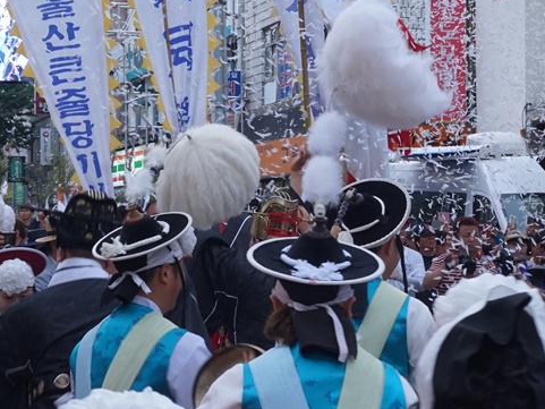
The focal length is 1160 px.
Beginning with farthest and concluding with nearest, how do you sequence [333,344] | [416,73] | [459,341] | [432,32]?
[432,32]
[416,73]
[333,344]
[459,341]

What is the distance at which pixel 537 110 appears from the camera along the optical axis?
17779 mm

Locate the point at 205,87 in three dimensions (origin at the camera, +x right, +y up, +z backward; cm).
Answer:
(-42, 74, -737)

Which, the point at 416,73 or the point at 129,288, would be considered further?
the point at 416,73

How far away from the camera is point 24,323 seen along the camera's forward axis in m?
4.11

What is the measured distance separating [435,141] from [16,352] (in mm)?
13429

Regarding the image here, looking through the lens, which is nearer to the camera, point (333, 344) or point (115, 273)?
point (333, 344)

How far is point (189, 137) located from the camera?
5.38 metres

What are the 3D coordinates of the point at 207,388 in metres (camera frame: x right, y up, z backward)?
(-0.20, -0.57, -3.59)

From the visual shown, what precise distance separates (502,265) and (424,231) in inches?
53.2

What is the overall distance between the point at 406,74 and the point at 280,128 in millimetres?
18735

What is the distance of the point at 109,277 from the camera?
14.7 feet

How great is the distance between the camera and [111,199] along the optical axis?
16.6 ft

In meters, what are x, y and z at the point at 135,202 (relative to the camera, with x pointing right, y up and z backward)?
(-0.74, 0.01, -6.40)

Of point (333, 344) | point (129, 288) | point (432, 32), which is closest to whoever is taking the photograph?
point (333, 344)

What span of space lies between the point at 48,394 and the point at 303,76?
9.23 feet

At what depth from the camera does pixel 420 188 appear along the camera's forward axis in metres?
13.5

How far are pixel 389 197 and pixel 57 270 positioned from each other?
4.49 feet

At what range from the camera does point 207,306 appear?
17.5 feet

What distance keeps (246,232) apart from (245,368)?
269cm

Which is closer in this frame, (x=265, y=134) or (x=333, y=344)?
(x=333, y=344)

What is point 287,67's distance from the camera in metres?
24.4

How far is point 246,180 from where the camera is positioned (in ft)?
17.5
